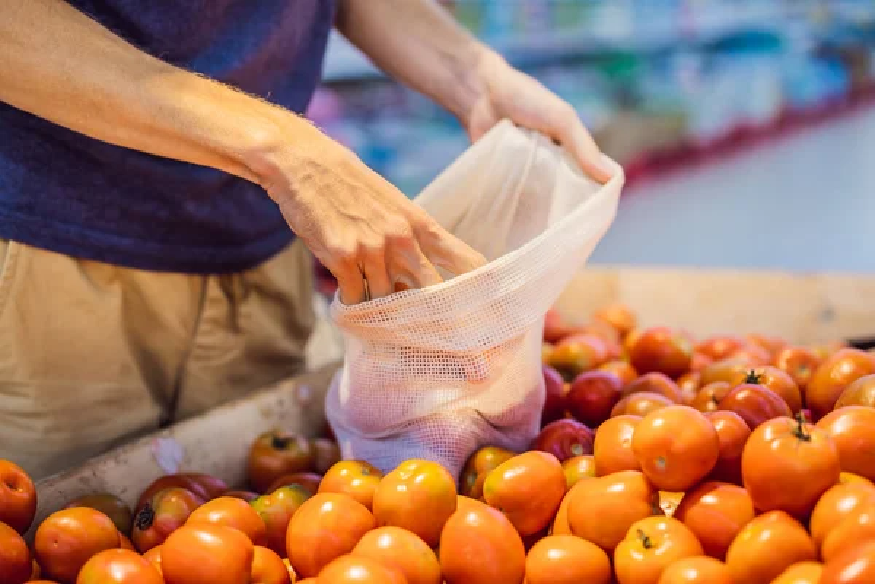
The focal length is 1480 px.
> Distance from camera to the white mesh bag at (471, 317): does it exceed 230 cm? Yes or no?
No.
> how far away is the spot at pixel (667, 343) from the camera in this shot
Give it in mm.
1210 mm.
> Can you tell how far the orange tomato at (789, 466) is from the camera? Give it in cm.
81.1 cm.
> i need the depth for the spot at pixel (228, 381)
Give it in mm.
1241 mm.
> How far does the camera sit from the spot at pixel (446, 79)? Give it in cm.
122.6 cm.
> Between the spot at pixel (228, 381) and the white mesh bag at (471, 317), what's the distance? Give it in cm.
36.1 cm.
